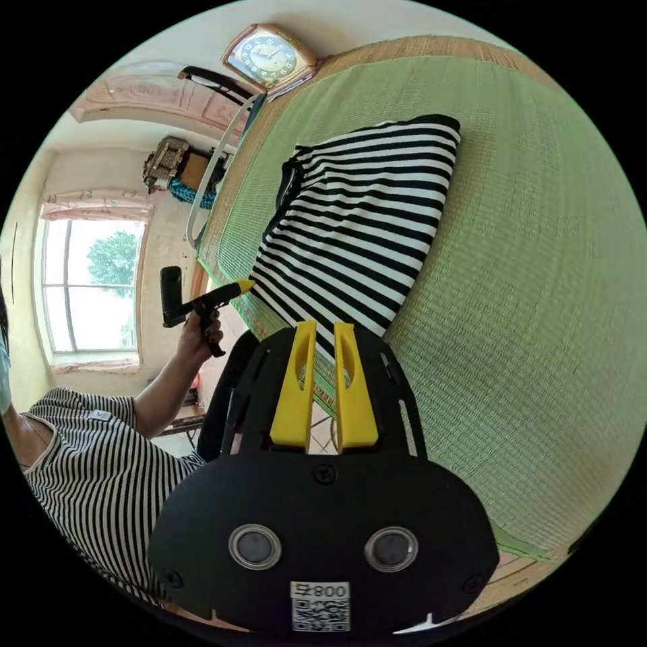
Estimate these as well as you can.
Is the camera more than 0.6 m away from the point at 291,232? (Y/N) N.
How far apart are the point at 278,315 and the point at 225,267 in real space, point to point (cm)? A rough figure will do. Best guess: 27 cm.
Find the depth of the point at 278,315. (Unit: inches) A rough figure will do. I'd estimate 11 in.
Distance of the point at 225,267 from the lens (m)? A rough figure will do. About 0.42 m.
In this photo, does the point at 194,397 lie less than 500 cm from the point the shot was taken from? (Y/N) Y.
